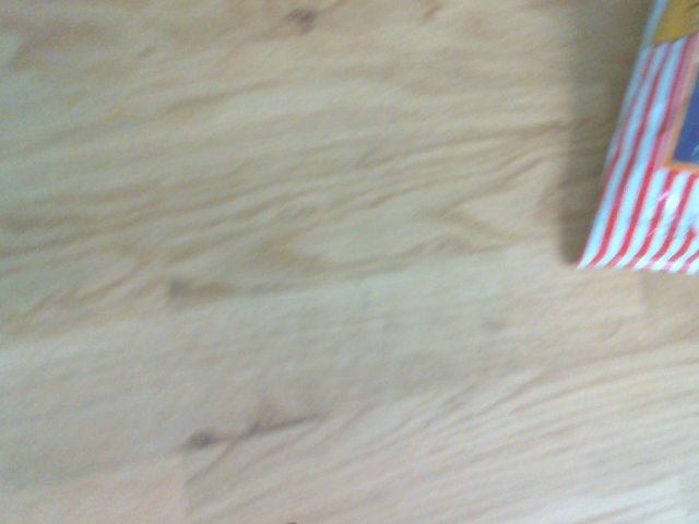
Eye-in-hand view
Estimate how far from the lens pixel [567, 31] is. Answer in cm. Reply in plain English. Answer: Measured from the camera, pixel [567, 31] is 32.2 cm away.
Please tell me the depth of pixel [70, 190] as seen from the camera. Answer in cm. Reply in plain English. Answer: Pixel [70, 190] sits 27.5 cm from the camera.
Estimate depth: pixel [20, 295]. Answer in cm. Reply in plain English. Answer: The scene depth at pixel [20, 295] is 26.5 cm.
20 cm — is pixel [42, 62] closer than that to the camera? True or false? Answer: false
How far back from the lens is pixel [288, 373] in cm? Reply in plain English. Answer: Pixel [288, 373] appears at a camera distance of 27.9 cm.
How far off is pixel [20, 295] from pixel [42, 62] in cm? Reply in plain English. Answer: The straight-line distance between pixel [42, 62] and pixel [20, 295] is 9.8 cm.
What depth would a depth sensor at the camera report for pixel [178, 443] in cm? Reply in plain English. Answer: The scene depth at pixel [178, 443] is 26.7 cm.
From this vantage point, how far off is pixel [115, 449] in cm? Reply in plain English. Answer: Looking through the camera, pixel [115, 449] is about 26.3 cm away.
